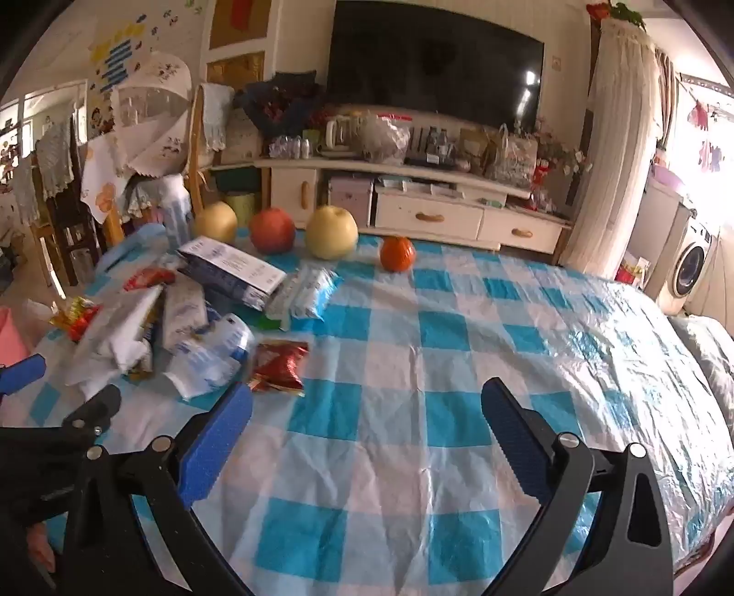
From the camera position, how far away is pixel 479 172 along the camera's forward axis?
1346mm

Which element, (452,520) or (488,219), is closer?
(452,520)

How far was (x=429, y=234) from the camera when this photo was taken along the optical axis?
1410 millimetres

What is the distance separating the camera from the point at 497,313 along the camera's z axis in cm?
34.4

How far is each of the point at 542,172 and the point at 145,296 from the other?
1.692 meters

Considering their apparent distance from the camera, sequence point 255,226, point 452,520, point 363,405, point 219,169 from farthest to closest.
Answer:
point 219,169 > point 255,226 > point 363,405 > point 452,520

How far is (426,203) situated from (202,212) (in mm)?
1141

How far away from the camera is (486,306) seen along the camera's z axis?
1.161 feet

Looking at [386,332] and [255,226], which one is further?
[255,226]

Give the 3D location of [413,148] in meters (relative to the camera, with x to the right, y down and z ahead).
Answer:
(0.234, -0.836, 1.347)

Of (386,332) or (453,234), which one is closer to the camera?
(386,332)

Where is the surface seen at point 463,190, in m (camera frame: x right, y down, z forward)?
(0.485, -0.588, 1.326)

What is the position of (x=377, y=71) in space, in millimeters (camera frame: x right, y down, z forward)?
(41, -1241, 1128)

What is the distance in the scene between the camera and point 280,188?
1310 millimetres

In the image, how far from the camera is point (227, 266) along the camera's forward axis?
0.935 ft

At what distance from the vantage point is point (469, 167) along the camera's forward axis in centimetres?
133.2

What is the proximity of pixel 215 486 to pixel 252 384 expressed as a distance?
0.301 ft

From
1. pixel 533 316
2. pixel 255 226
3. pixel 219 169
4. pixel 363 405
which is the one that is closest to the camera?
pixel 363 405

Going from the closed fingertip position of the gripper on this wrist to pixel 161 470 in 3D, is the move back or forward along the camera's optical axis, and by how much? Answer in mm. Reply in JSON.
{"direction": "back", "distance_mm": 80}

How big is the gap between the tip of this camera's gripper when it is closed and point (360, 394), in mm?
113

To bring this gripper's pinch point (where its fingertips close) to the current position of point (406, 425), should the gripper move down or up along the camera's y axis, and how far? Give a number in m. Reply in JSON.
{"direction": "down", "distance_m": 0.062}

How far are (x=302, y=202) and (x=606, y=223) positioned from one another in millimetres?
1696

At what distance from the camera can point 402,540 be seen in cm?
13.6

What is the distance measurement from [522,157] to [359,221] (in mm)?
933

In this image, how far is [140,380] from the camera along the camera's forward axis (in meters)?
0.204

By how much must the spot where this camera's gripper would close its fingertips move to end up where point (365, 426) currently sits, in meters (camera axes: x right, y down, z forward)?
(-0.004, 0.061, 0.080)

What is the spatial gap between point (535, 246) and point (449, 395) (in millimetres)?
1544
